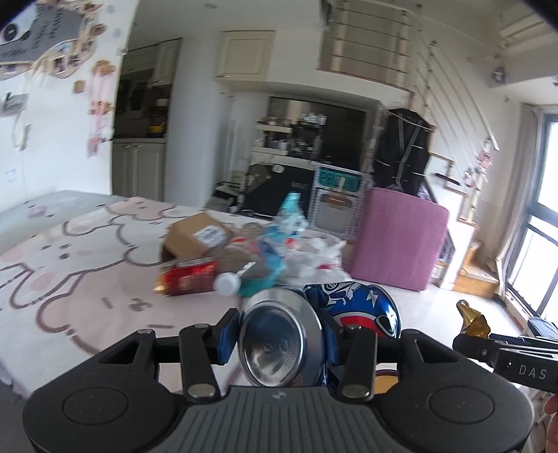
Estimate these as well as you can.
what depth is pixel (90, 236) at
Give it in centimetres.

approx. 51.6 centimetres

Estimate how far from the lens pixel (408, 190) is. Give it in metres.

approx. 1.886 metres

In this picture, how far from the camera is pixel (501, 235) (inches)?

approx. 82.1 inches

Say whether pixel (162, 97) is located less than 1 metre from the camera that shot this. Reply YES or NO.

NO

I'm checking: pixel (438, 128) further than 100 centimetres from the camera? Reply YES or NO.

YES

